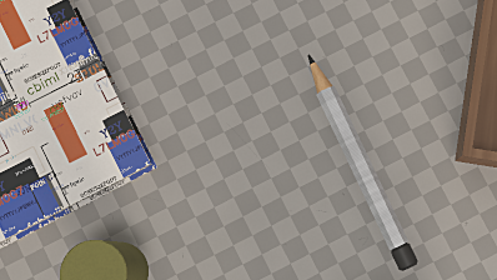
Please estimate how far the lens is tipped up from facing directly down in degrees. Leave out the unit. 8
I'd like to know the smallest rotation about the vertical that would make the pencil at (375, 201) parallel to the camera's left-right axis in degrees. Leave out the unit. 65
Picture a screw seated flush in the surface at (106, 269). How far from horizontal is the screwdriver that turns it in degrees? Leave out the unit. 90
